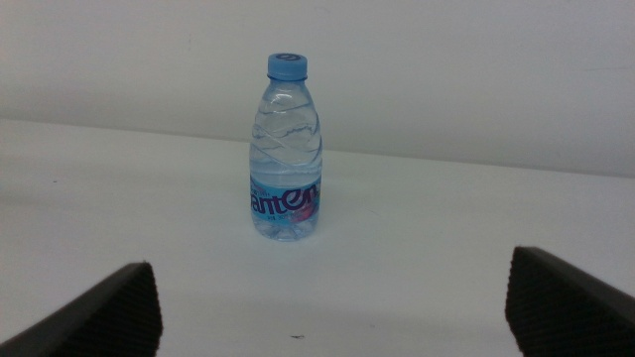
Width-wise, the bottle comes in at 60 millimeters.
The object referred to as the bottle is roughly 163 millimeters long.
